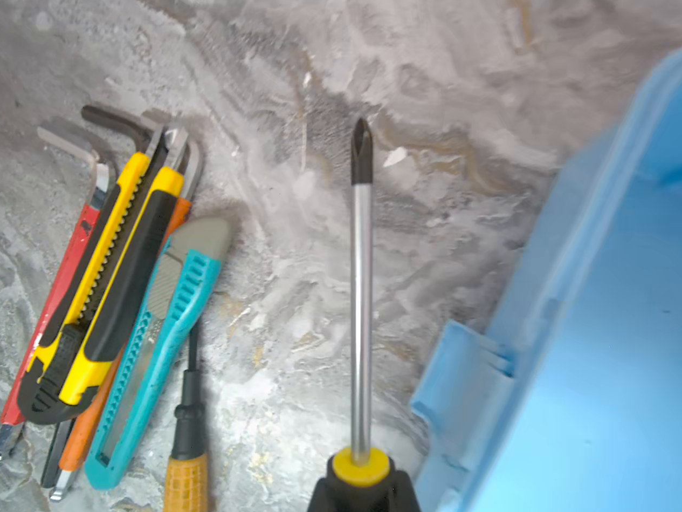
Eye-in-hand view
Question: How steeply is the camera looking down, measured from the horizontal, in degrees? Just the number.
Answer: 82

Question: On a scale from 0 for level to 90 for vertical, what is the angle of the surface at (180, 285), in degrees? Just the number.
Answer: 6

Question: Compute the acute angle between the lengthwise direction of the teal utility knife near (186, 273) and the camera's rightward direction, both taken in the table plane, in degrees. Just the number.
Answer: 63

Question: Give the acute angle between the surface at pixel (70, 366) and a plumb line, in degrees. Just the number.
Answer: 87

